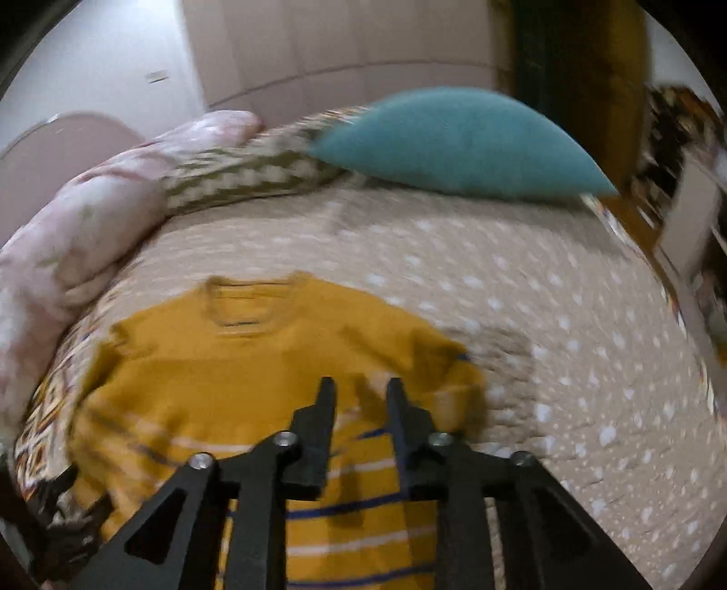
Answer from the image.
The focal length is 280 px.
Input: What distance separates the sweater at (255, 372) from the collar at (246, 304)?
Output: Roughly 11.0 cm.
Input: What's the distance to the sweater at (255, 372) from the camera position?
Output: Roughly 17.7 cm.
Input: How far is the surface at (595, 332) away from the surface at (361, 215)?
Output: Roughly 31.2 cm.
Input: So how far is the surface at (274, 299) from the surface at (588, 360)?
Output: Roughly 29.2 cm.
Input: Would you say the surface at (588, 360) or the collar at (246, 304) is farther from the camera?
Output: The collar at (246, 304).
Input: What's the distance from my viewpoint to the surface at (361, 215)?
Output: Roughly 35.9 cm.
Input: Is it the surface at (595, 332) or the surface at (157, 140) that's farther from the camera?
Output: The surface at (157, 140).
